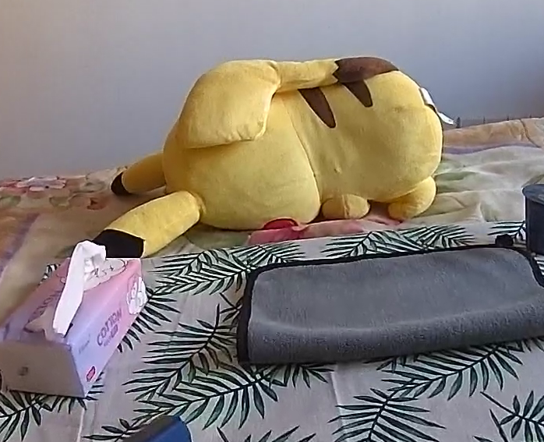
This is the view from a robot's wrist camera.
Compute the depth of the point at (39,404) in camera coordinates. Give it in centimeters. 44 centimeters
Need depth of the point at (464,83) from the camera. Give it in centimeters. 172 centimeters
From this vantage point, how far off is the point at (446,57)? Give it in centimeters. 169 centimeters
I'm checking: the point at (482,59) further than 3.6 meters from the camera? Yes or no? no
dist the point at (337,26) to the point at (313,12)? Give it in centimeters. 8 centimeters
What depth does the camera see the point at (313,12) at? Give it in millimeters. 1652 millimeters
